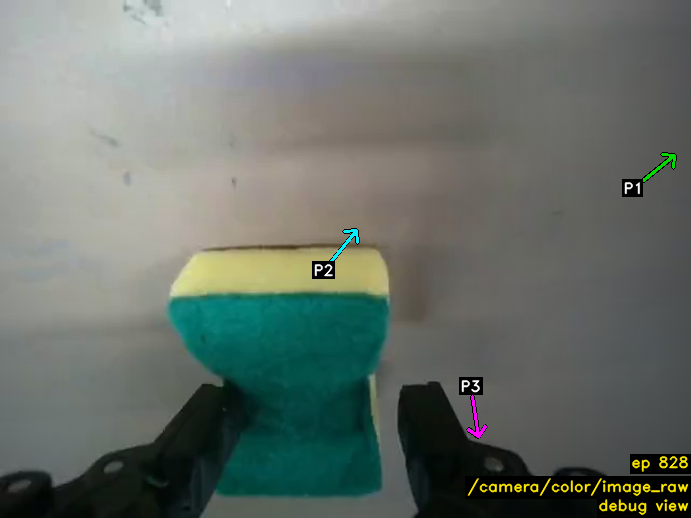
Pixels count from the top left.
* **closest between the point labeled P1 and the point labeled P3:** the point labeled P1
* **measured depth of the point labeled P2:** 0.14 meters
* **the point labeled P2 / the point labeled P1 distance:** 0.10 meters
